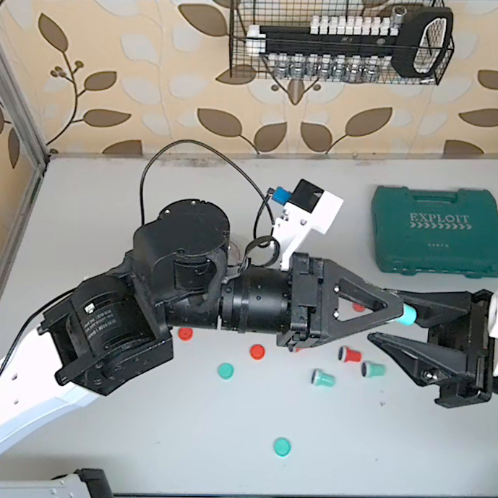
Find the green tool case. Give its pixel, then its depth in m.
(462, 232), 1.038 m
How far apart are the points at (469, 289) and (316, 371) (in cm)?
34.3
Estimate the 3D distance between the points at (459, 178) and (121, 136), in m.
0.776
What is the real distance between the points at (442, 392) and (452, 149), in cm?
86.3
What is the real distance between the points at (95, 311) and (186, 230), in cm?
10.1
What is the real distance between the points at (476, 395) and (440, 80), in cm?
60.3
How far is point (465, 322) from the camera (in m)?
0.475
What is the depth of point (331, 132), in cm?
121.7
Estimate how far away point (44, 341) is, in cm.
41.6
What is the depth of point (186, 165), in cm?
121.8
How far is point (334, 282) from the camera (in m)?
0.445
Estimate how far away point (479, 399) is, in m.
0.446
